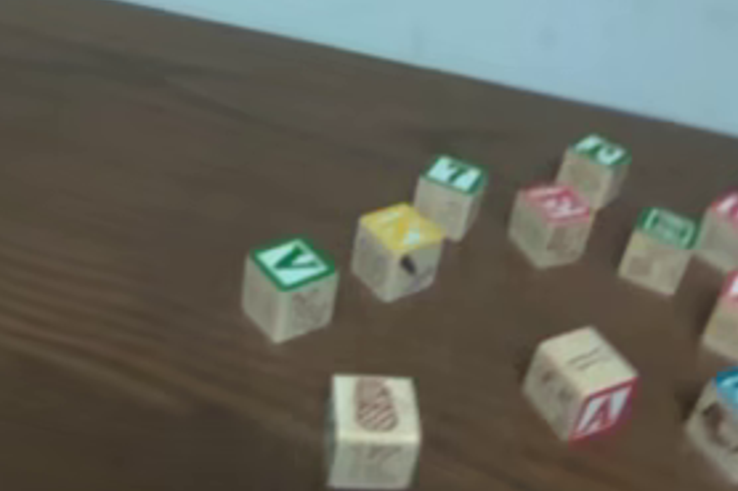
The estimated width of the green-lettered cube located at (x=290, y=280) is 45 millimeters.
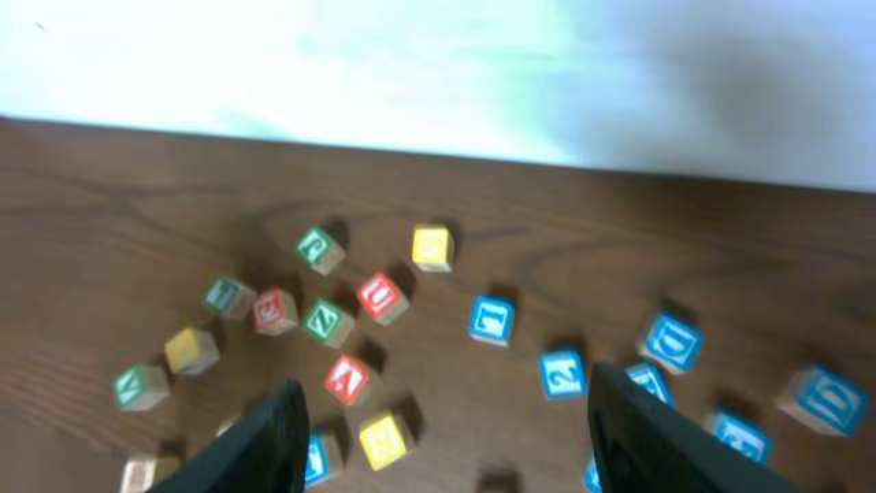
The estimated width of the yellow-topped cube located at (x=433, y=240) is 35 millimeters.
